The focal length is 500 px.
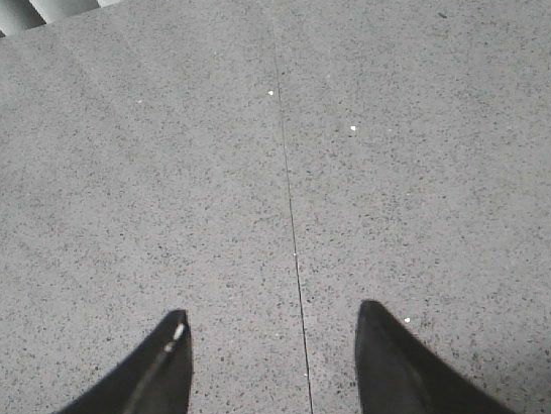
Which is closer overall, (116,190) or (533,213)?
(533,213)

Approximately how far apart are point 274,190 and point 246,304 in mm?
104

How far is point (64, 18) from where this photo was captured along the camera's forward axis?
0.693 meters

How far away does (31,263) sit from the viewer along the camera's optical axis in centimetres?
46.0

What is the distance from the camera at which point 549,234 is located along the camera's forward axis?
1.147ft

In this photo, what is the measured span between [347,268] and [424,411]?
0.307 meters

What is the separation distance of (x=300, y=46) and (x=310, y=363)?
32.2 cm

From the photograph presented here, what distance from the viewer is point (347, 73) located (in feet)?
1.576

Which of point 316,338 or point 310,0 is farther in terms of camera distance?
point 310,0

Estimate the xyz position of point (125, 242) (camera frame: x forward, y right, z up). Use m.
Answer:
(0.444, -0.134, -0.032)

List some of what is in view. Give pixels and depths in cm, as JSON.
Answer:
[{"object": "grey speckled table", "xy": [405, 127], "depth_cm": 42.9}]

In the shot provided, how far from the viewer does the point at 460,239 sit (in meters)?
0.365

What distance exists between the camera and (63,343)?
40.6 centimetres

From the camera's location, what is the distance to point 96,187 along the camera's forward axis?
0.490 meters

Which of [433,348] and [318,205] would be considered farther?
[318,205]

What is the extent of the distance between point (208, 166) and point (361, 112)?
5.88 inches

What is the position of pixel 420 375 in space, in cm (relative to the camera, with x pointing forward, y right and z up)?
(8.1, 2.3, -2.7)

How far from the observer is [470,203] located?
0.377 meters
